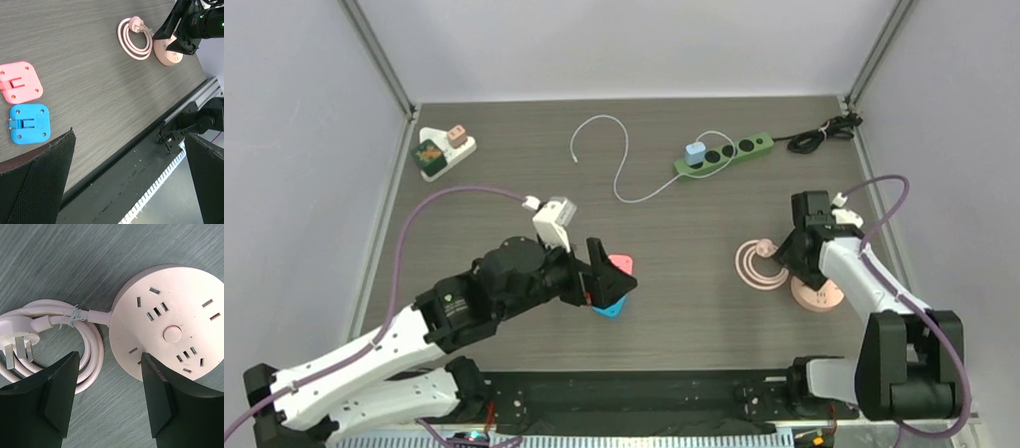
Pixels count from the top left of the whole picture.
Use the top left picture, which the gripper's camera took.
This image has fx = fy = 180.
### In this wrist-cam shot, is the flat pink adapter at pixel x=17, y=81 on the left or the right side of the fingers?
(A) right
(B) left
B

